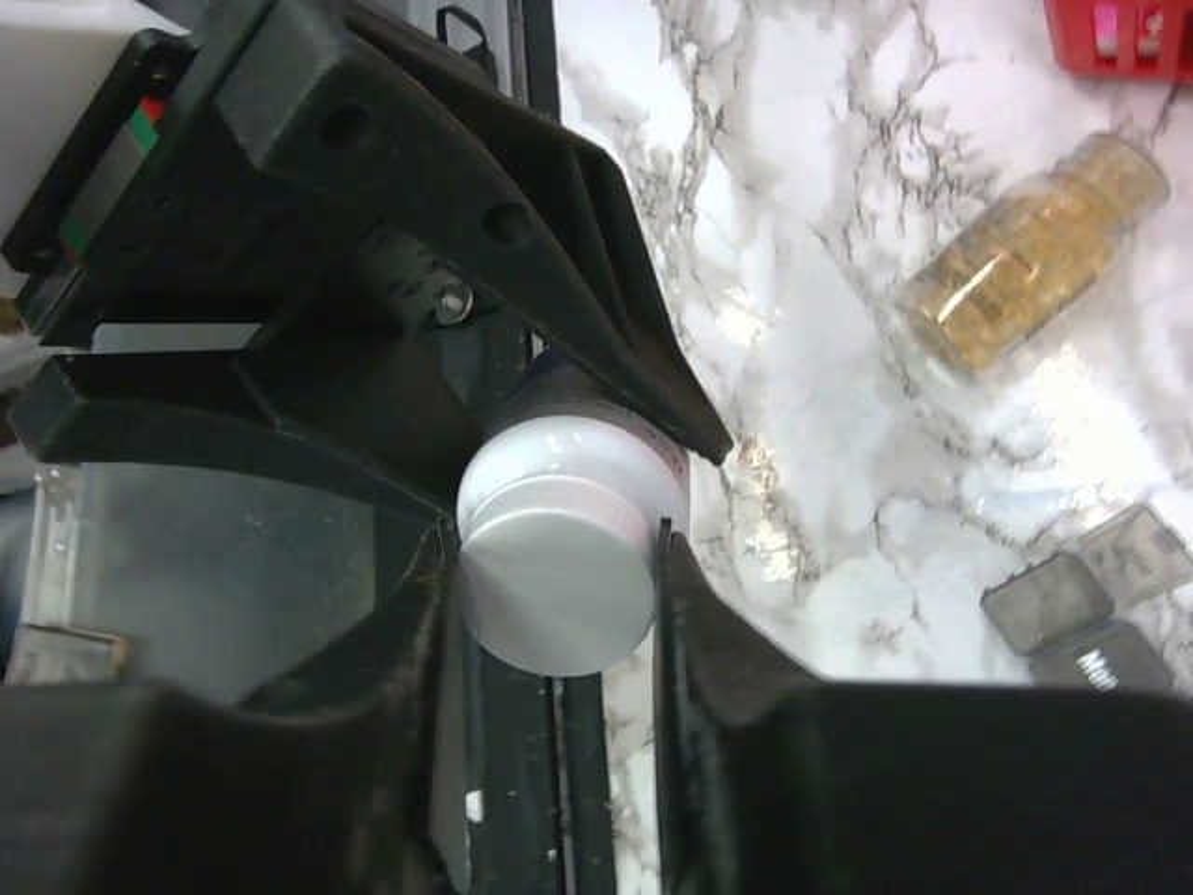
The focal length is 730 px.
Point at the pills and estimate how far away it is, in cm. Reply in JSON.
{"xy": [1037, 252], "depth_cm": 27.2}
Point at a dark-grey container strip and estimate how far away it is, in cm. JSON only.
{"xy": [1091, 599], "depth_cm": 28.2}
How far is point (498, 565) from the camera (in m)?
0.120
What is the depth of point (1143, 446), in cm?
28.4
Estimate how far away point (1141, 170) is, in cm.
26.6
